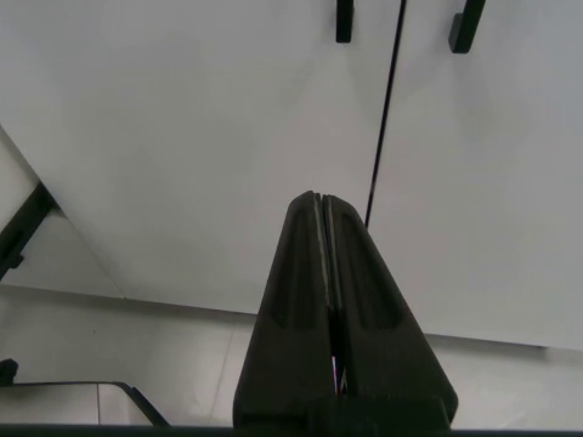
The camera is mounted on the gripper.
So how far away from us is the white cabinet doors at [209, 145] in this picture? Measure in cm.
35.2 cm

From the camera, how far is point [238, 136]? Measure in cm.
34.0 cm

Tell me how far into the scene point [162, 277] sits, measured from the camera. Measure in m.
0.584 m

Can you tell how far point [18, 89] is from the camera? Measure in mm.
331 mm

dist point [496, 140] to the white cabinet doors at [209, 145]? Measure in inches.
9.5 in

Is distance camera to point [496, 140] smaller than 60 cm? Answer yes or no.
yes

